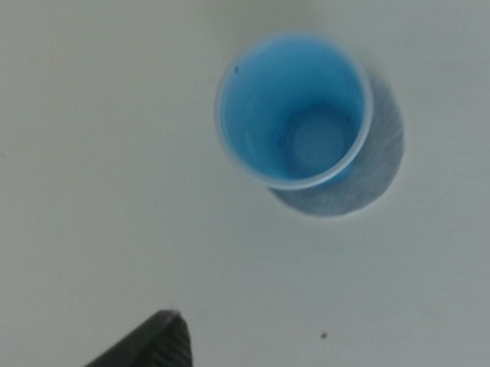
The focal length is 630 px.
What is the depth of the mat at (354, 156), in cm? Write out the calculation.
True size ≈ 8.2 cm
Edges: (308, 214), (397, 104)
Size in the image = √((397 − 308)² + (214 − 104)²) = 141 px
Distance = focal length × true size / size in the image = 630 × 8.2 / 141 = 36.6 cm
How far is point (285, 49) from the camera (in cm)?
29.8
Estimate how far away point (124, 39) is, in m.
0.40
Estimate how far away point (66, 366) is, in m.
0.37
